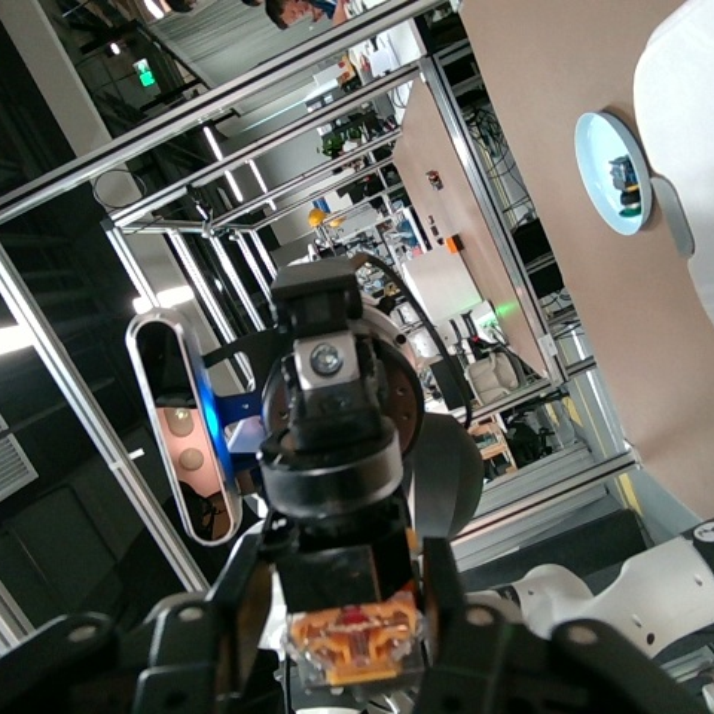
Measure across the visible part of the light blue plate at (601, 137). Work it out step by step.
Actual size ≈ 17.3 cm
Opposite edges: (594, 113), (634, 232)
Size in the image = sqrt((634 - 594)^2 + (232 - 113)^2) = 126 px
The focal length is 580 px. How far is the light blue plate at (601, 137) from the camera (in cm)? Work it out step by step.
Distance = focal length * actual size / size in the image = 580 * 17.3 / 126 = 79.6 cm
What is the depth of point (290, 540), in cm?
14.2
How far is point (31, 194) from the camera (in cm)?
124.3
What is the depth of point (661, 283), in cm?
85.1
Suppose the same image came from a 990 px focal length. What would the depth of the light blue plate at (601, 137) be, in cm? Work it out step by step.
Distance = focal length * actual size / size in the image = 990 * 17.3 / 126 = 135.9 cm
